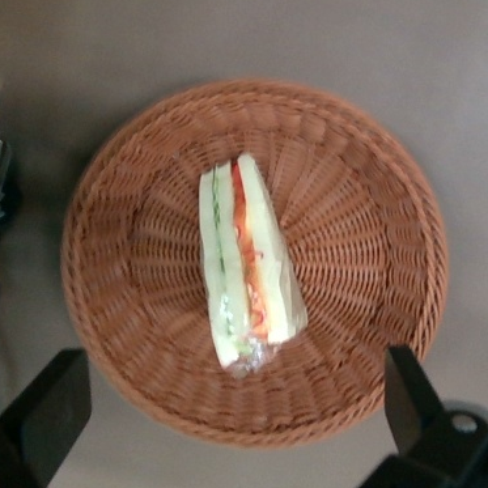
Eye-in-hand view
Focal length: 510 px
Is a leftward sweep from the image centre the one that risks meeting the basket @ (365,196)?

no

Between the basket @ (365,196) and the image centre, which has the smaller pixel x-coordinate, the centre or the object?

the centre

